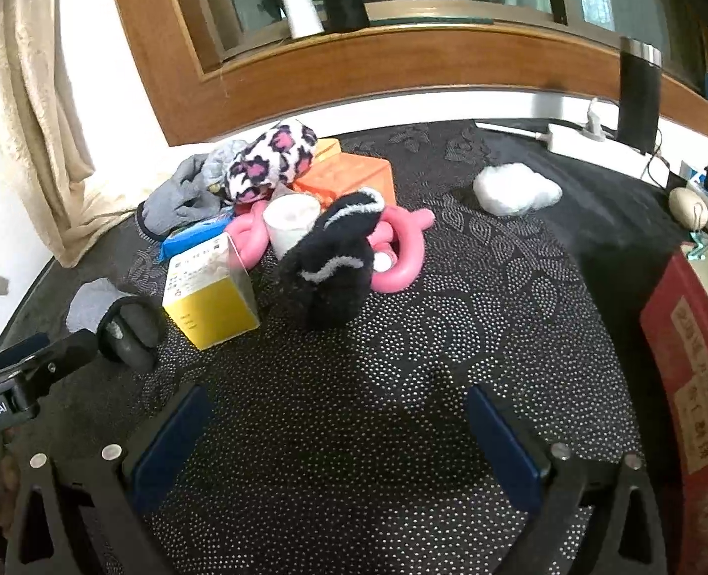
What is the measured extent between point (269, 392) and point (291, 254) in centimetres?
7.1

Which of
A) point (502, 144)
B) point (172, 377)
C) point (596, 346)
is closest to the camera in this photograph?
point (596, 346)

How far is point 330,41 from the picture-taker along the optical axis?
0.340 metres

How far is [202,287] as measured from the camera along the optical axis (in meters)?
0.148

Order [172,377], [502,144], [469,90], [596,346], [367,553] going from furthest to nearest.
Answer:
[469,90] > [502,144] > [172,377] > [596,346] > [367,553]

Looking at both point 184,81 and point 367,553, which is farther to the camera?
point 184,81

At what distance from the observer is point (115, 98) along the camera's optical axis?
344 mm

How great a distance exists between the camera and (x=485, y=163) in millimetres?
297

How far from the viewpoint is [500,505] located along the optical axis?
0.087 metres

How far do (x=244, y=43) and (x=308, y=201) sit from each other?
0.486m

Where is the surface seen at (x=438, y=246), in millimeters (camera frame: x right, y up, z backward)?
(58, 28, -206)

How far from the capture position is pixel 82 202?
376mm

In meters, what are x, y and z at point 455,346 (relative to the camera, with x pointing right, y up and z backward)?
(0.051, -0.029, -0.147)

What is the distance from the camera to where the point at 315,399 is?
0.455 ft

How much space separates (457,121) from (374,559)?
0.487m

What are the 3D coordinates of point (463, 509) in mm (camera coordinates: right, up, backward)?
(44, -85, -90)

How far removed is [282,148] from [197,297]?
0.336 ft

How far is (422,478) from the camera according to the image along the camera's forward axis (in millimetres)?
104

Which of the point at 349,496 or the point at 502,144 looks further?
the point at 502,144

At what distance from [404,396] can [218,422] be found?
3.71 inches

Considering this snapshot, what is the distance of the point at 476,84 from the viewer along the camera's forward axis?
0.387 m

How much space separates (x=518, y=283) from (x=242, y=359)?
170mm

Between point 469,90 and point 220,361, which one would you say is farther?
point 469,90
